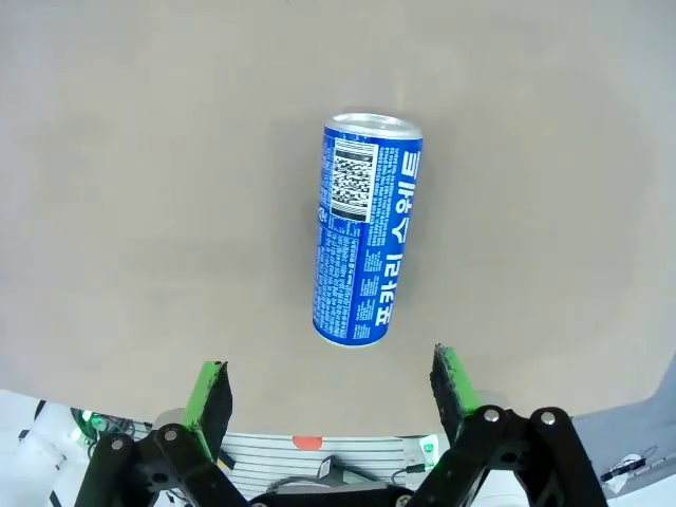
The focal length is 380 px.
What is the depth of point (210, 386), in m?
0.12
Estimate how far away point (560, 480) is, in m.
0.07
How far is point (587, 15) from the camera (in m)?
0.16
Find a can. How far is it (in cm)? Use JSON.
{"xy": [372, 150], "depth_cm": 17.4}
